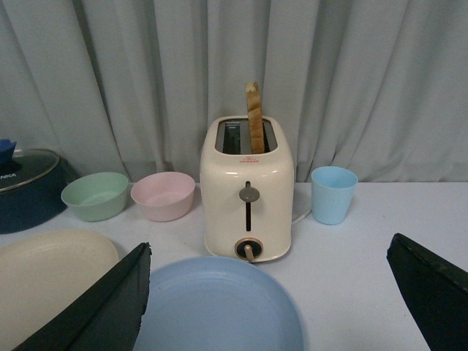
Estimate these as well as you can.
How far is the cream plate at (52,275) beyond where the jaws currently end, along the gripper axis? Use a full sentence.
Along the gripper's pointing direction, the cream plate at (52,275) lies ahead of the fingertips by 8.5 inches.
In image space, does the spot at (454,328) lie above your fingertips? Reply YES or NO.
NO.
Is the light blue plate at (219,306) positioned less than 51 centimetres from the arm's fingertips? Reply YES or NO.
YES.
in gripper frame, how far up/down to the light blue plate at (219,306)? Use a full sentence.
In the gripper's frame, the vertical correction needed to align with the light blue plate at (219,306) is 10.0 inches down.
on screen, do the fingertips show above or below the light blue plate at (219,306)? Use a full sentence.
The fingertips appear above the light blue plate at (219,306) in the image.
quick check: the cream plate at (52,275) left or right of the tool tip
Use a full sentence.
In this image, the cream plate at (52,275) sits on the gripper's left.
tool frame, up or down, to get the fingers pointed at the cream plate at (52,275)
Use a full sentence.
For pointing at the cream plate at (52,275), the required vertical shift in the gripper's own frame is down.
